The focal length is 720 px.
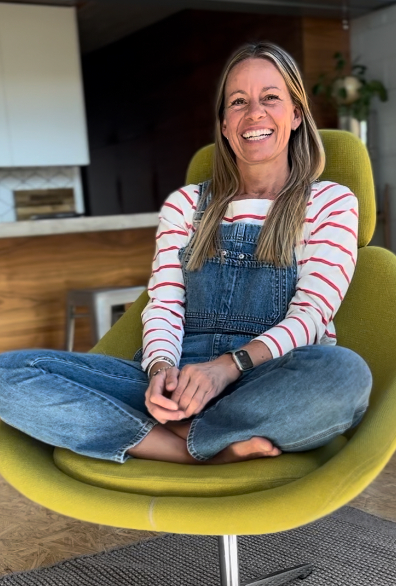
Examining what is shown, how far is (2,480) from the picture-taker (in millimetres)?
2450

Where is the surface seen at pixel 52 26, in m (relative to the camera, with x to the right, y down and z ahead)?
(-0.96, -1.75, 4.74)

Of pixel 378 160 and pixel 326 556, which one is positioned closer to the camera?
pixel 326 556

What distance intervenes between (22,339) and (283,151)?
206 centimetres

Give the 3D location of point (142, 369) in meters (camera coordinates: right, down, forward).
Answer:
(-0.11, 0.15, 1.45)

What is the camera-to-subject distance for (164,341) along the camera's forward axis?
4.78ft

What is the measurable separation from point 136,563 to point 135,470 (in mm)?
671

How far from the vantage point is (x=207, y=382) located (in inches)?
48.2

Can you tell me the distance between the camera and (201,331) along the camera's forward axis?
151 cm

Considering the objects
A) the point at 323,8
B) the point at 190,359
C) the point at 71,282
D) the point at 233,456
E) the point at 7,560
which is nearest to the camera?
the point at 233,456

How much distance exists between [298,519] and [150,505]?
0.23 metres

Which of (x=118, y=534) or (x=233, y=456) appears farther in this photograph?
(x=118, y=534)

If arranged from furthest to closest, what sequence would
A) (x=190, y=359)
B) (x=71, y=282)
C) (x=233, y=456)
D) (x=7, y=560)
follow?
(x=71, y=282) > (x=7, y=560) > (x=190, y=359) > (x=233, y=456)

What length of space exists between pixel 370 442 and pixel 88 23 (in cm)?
551

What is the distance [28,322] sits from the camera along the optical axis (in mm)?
3311

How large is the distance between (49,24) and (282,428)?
4.27 m

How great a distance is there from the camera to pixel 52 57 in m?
4.77

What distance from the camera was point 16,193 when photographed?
198 inches

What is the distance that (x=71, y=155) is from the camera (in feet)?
16.0

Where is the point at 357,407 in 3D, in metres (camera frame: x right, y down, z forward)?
(0.25, 0.18, 1.12)

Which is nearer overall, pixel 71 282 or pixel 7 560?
pixel 7 560

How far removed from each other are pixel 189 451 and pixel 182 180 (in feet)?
16.7

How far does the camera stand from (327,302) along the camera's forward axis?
1.39 meters
